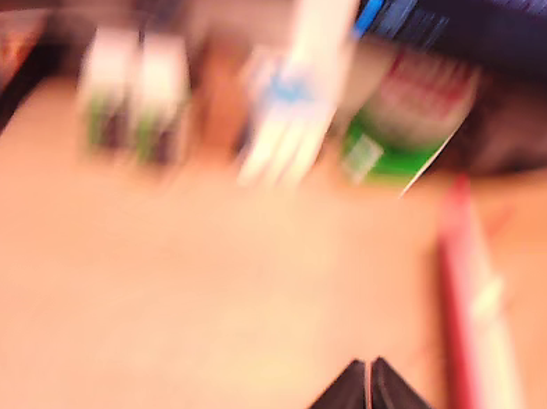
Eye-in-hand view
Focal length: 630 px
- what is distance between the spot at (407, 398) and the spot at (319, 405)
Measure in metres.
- Estimated: 0.015m.
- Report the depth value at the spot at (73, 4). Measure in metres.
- I'd estimate 0.506m.
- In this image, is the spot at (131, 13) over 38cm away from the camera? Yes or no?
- yes
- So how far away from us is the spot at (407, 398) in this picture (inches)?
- Around 4.2in.
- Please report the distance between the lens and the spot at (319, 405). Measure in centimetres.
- Roughly 10.6cm.
